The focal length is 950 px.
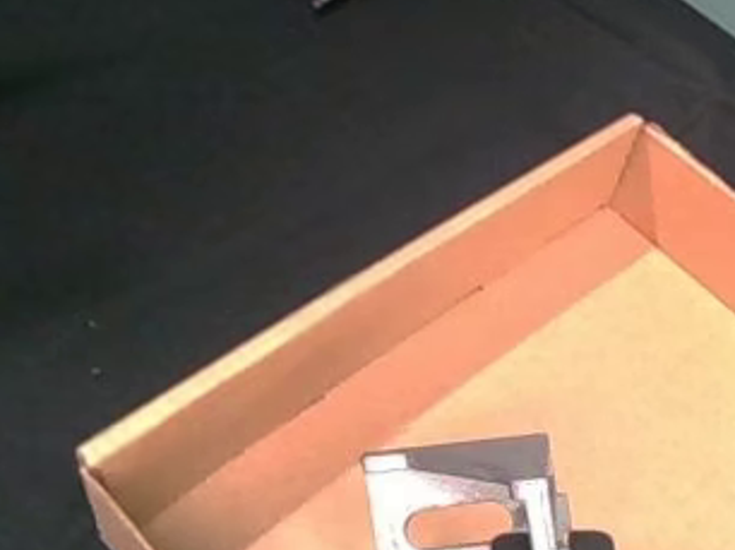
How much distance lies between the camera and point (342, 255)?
30.6 cm

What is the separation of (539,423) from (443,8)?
7.76 inches

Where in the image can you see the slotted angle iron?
(459, 529)

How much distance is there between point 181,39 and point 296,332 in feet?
0.549

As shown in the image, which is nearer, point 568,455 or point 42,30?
point 568,455

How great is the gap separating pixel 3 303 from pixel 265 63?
133 millimetres

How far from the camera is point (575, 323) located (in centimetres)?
29.7

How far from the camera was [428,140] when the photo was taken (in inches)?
13.51

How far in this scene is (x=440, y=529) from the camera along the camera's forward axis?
24.9 centimetres

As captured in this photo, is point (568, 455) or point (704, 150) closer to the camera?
point (568, 455)

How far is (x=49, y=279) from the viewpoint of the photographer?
286 mm

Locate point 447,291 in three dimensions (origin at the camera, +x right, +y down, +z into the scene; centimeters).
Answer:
(2.5, 0.5, 28.5)

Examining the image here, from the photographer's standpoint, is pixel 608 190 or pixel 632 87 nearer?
pixel 608 190

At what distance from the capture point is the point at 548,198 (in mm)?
291

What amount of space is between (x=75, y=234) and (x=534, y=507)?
19.2 centimetres

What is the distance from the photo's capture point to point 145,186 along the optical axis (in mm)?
313

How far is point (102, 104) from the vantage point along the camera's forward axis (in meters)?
0.333

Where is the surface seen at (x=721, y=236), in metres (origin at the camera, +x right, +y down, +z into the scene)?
(0.116, -0.012, 0.298)
